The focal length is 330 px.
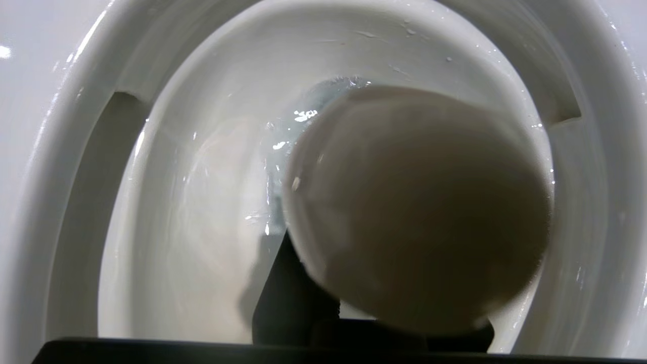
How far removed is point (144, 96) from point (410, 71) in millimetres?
193

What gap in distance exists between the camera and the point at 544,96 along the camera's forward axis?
0.686 feet

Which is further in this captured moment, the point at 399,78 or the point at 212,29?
the point at 399,78

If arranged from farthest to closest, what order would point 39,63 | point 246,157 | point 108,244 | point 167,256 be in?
point 246,157, point 167,256, point 108,244, point 39,63

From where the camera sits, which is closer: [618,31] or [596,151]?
[618,31]

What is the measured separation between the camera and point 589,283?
0.587 feet

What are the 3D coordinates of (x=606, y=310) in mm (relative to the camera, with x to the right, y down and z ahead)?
(145, 66, 167)

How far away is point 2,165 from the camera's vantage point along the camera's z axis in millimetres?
143

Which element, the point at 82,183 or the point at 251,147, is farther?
the point at 251,147

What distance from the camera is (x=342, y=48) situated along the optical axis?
0.26 meters

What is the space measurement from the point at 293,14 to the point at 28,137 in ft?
0.54

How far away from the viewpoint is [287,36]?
0.23m

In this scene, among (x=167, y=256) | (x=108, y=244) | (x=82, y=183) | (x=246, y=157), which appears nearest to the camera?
(x=82, y=183)

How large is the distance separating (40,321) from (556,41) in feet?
1.00

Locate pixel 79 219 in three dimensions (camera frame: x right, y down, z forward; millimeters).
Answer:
(-130, 20, 170)

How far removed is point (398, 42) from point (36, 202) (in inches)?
9.36

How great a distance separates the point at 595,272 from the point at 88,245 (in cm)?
28.2

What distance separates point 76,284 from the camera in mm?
177

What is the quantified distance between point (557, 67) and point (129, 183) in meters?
0.27

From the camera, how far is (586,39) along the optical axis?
0.542 ft

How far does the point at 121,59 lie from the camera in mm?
162

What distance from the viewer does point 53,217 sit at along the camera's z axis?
0.15 meters

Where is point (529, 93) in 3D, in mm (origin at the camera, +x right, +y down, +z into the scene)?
(134, -59, 214)
